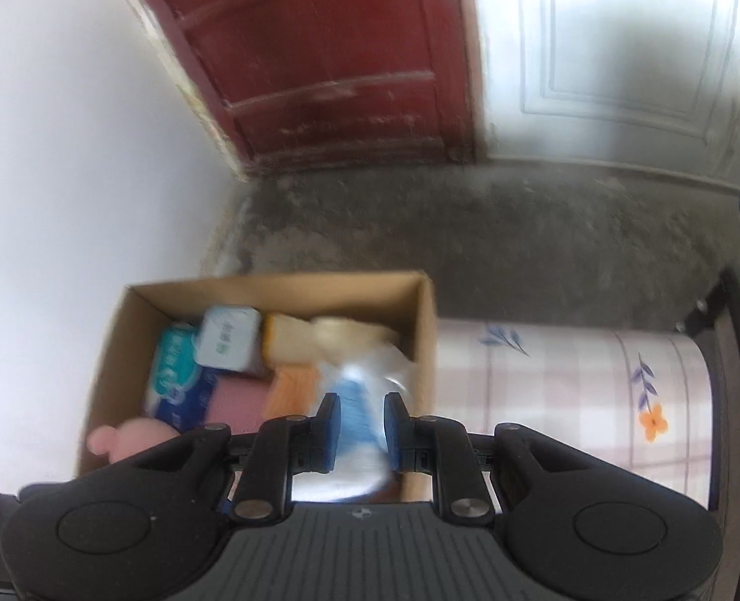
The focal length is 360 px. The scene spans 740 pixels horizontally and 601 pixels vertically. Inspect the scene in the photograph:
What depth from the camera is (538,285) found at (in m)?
0.809

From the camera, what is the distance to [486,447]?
83 mm

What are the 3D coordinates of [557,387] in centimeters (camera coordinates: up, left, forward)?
(-7.7, -16.9, 29.7)

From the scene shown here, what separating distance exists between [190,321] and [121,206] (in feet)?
2.045

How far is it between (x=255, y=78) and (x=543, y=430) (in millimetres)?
1061

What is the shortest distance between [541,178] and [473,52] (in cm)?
42.5

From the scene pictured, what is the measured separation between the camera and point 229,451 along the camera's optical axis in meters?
0.079

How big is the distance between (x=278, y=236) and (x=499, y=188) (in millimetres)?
656

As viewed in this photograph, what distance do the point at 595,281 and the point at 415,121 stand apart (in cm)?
63.8

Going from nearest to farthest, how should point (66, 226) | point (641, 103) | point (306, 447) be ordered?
point (306, 447) < point (66, 226) < point (641, 103)

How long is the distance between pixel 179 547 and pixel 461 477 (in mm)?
52

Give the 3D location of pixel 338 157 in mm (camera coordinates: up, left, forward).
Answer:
(451, 96, 1107)

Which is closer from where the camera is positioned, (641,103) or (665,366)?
(665,366)

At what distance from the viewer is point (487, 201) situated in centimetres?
96.2

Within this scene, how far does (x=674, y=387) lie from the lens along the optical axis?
0.858 ft

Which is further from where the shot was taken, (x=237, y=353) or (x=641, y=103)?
(x=641, y=103)

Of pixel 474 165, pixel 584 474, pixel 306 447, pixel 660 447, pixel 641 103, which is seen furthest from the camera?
pixel 474 165

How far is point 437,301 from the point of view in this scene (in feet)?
2.783

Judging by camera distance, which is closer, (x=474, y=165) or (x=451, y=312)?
(x=451, y=312)

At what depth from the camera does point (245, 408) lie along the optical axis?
32.3cm

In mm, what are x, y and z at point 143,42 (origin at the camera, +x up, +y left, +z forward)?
(732, 623, 701)

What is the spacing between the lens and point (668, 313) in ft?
2.251

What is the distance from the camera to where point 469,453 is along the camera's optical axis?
7.3cm
